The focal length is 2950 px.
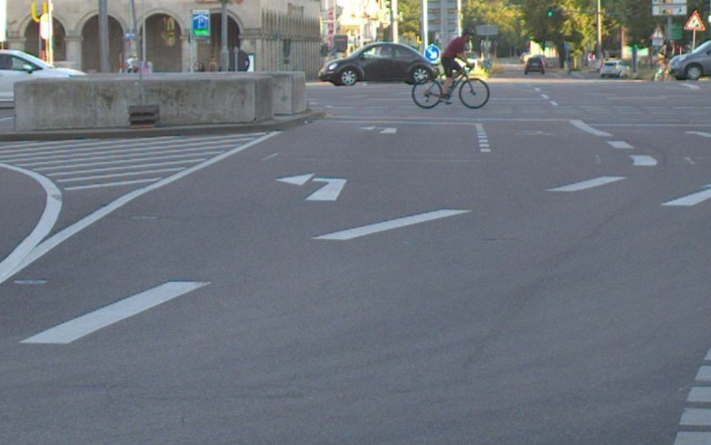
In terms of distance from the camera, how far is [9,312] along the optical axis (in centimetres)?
1629

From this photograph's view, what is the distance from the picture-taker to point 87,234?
821 inches

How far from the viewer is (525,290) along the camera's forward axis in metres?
17.4

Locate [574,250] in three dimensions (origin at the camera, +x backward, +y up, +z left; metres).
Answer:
(-20.11, -0.18, -1.50)

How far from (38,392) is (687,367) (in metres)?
3.12

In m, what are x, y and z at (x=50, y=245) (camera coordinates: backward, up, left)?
(-20.33, -0.15, 2.10)

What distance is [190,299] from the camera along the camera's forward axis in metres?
16.8

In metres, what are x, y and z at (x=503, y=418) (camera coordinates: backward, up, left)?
(-12.35, -0.81, -0.62)

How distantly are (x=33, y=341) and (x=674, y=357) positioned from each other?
127 inches

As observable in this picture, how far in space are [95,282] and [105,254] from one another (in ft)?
5.28

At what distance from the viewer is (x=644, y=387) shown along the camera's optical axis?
1335 centimetres

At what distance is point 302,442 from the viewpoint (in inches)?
459

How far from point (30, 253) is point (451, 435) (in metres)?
8.10

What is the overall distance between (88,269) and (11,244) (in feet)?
7.16

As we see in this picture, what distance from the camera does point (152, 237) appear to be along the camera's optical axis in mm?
20842

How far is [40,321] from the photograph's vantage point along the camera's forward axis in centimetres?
1587

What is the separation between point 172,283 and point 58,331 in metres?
2.33

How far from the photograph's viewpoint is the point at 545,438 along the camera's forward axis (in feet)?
38.8
